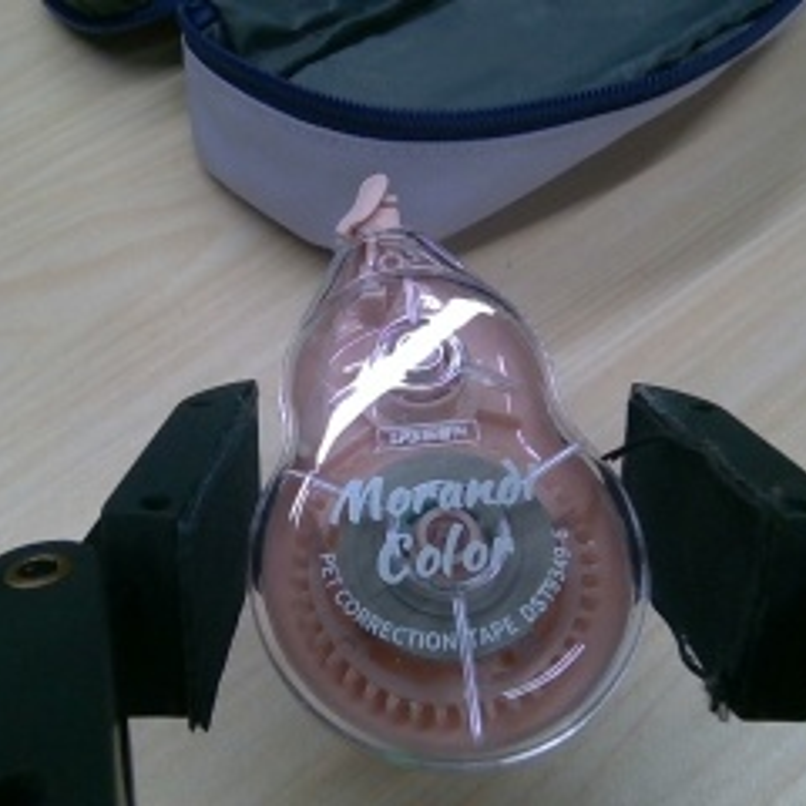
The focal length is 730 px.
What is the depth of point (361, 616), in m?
0.078
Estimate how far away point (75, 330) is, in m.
0.193
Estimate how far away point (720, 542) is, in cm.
7.9
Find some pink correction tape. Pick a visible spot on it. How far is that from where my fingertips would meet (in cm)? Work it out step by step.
Where the fingertips would meet: pixel (445, 451), depth ≈ 11.4 cm
Pink correction tape: pixel (448, 572), depth ≈ 7.8 cm
Forward = object depth − fingertip depth = 7.8 − 11.4 = -3.6 cm
Right of the fingertips ≈ -0.3 cm
Down from the fingertips ≈ 1.0 cm
Total distance = √(forward² + right² + down²) = √((-3.6)² + (-0.3)² + 1.0²) = 3.7 cm
